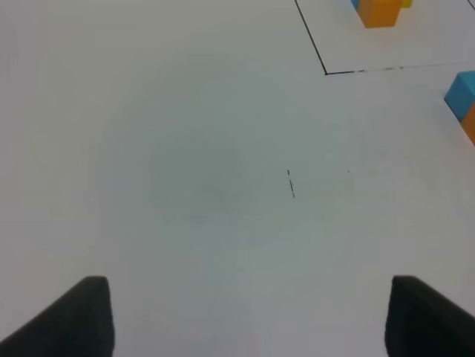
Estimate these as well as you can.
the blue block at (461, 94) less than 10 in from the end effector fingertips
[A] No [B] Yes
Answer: [A]
